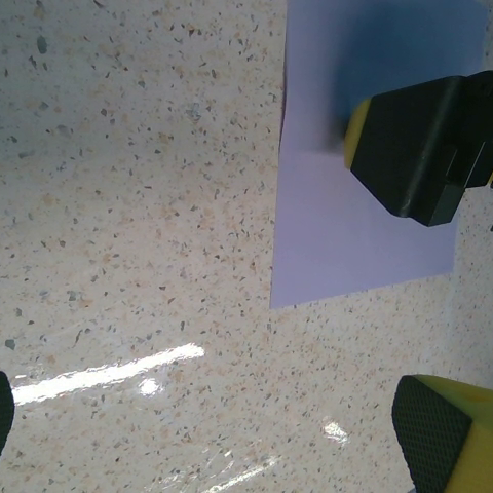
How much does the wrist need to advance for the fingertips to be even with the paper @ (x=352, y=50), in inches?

7.0 inches

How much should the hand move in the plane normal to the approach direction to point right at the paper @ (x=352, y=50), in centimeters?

right 8.2 centimeters / up 6.9 centimeters

